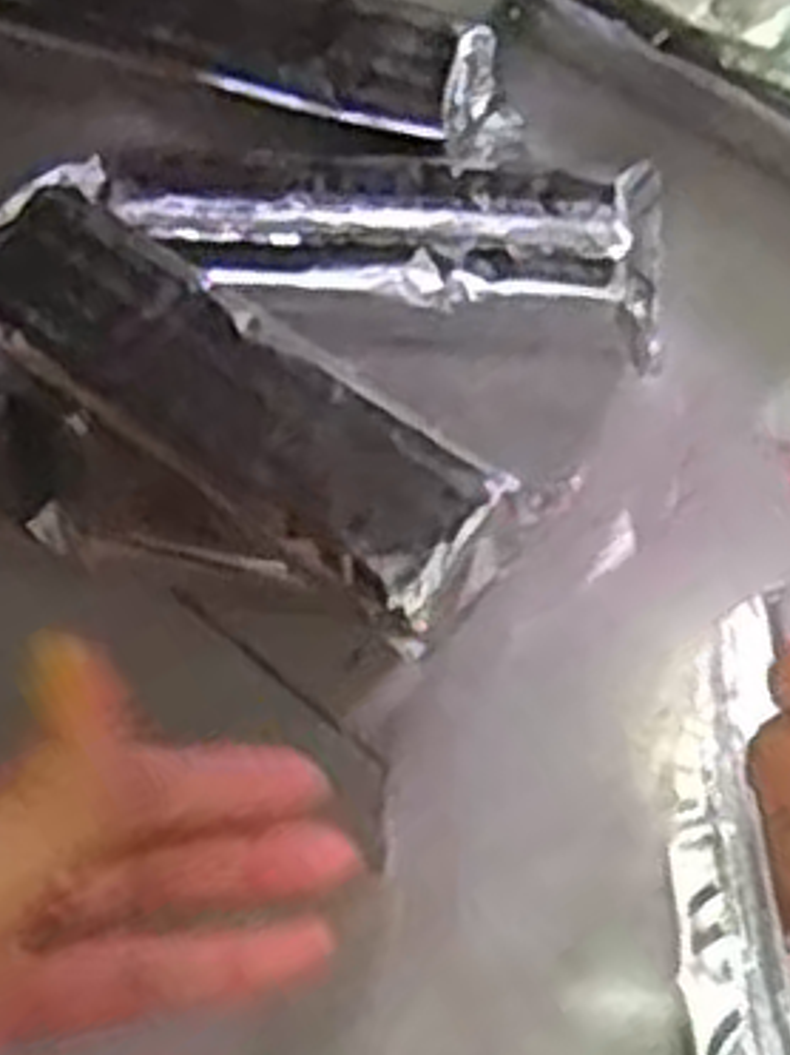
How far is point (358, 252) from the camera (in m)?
0.524
